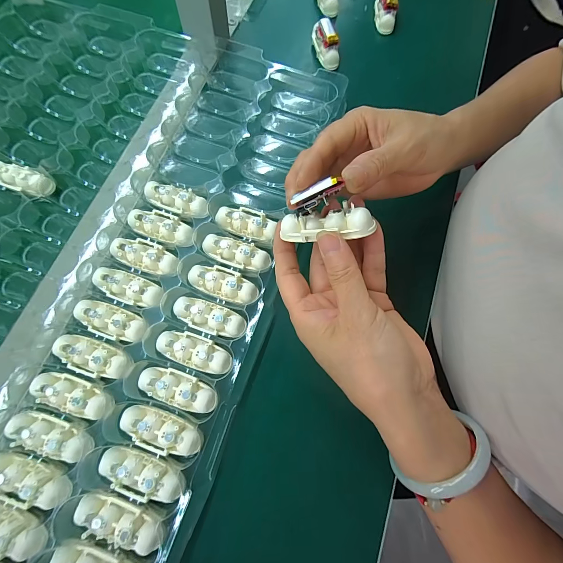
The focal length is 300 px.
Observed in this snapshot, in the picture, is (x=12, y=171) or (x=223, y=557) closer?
(x=223, y=557)

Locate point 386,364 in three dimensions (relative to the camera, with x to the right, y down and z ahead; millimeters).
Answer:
(58, 45, 162)

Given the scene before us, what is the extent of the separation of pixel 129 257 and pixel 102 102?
0.620 ft

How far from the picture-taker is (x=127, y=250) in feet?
0.850

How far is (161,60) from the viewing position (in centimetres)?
33.9

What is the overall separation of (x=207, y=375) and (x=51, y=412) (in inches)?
4.72

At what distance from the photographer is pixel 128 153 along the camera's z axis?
295 millimetres

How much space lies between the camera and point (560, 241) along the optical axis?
159 millimetres

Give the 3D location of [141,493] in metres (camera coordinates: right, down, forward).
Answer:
(-0.100, 0.152, 0.211)

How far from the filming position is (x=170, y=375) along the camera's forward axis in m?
0.237

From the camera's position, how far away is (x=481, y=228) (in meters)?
0.209

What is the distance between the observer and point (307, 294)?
0.681ft

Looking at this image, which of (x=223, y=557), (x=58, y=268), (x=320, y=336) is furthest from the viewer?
(x=58, y=268)

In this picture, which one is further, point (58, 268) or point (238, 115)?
point (238, 115)

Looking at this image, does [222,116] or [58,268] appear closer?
[58,268]

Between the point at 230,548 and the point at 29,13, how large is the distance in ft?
1.925

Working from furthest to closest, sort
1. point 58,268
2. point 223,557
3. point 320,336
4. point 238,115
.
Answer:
1. point 238,115
2. point 58,268
3. point 223,557
4. point 320,336

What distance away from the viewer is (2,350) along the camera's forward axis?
0.783 feet

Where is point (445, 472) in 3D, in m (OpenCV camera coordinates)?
(0.094, 0.110, 0.169)

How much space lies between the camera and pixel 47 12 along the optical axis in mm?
347

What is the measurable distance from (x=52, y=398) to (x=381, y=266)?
26.1 centimetres

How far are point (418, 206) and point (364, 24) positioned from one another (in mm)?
271

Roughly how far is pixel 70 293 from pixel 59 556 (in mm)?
187
